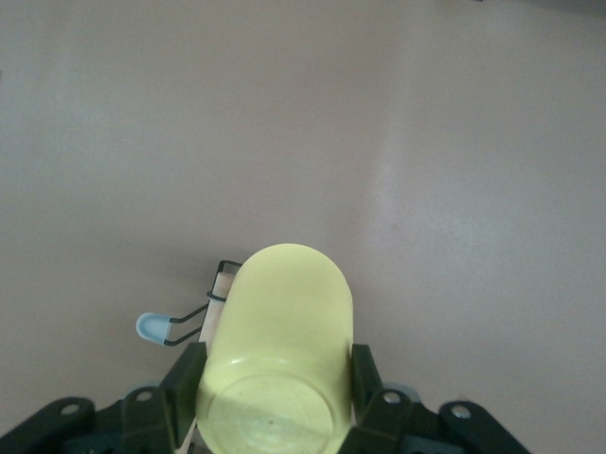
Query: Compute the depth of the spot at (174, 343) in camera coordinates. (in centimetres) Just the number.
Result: 25.7
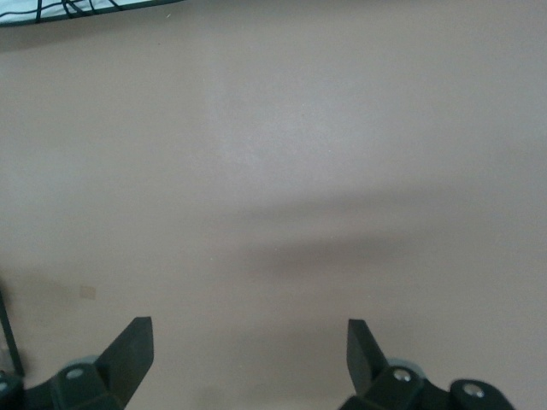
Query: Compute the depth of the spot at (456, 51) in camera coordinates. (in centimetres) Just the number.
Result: 49.2
